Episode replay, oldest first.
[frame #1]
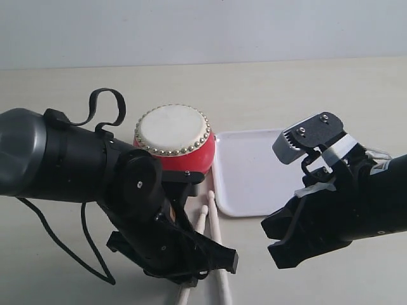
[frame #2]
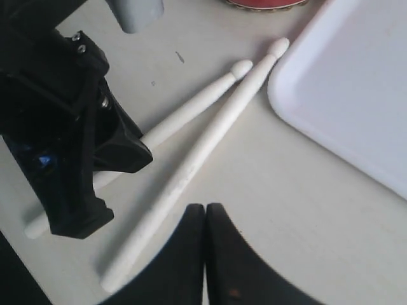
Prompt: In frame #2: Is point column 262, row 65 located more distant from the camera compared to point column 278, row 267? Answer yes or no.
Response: Yes.

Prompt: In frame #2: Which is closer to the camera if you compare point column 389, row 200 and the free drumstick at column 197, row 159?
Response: Point column 389, row 200.

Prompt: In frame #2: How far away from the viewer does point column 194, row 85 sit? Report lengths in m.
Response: 0.264 m.

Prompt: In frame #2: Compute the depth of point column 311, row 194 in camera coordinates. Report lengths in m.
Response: 0.219 m.

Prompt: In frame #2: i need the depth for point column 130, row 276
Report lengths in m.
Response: 0.241 m.

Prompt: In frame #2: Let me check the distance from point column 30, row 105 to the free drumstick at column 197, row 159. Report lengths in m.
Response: 0.129 m.

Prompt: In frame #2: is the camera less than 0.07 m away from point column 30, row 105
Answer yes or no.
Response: No.

